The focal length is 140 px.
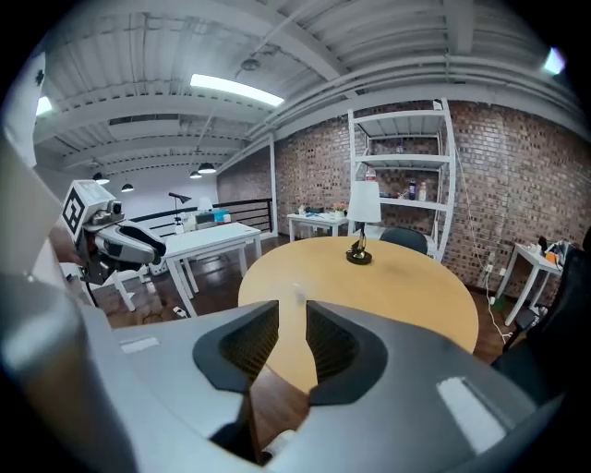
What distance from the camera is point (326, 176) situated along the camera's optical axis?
2.35 meters

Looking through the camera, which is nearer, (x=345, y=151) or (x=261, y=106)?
(x=345, y=151)

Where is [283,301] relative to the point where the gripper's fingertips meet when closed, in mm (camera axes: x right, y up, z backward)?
(-32, -166, -326)

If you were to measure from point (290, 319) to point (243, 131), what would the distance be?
163.84 inches

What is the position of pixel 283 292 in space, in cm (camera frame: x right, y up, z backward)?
(-3.9, -20.6, -47.7)

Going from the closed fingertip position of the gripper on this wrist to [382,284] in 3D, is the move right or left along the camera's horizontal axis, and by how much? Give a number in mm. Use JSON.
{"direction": "right", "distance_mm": 348}

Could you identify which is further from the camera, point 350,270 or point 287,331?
point 350,270

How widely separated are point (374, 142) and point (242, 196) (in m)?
4.45

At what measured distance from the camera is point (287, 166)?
294.8 cm

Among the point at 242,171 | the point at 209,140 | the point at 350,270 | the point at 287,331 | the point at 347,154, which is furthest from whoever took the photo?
the point at 242,171

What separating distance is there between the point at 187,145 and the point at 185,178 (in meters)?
2.76

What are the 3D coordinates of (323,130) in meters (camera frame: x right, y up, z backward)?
(0.515, 1.864, -2.132)

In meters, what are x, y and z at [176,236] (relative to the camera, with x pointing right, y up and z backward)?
(-1.184, -0.021, -1.158)

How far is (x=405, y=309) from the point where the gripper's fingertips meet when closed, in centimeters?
45.6

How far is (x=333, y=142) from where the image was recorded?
2.08 m

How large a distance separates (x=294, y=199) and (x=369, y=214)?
2618 millimetres

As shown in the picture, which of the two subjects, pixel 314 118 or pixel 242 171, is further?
pixel 242 171

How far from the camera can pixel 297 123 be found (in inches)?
96.74

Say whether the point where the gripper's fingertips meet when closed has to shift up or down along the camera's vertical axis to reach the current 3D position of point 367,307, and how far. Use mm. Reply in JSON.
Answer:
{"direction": "down", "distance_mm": 173}

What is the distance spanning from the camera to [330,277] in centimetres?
55.4

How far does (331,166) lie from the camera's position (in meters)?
2.24

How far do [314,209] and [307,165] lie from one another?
3.572 feet

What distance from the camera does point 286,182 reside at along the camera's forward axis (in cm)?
308.7

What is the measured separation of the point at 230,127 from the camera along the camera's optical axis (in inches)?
109.01

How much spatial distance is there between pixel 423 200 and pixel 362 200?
1.18m

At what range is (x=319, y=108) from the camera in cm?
200.7

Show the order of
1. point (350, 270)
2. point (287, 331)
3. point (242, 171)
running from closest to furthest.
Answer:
point (287, 331)
point (350, 270)
point (242, 171)
